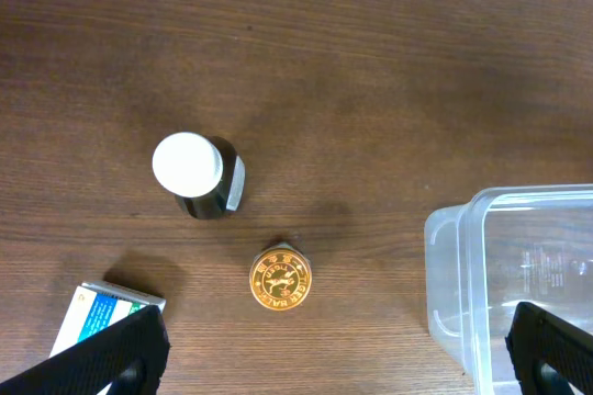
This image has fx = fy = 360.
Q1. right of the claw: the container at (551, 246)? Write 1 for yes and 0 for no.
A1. 1

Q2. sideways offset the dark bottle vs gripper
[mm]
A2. Left 67 mm

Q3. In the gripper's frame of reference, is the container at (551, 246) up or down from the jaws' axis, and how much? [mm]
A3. Down 108 mm

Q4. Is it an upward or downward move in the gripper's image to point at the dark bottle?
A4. Up

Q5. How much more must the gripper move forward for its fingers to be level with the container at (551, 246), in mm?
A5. 198 mm

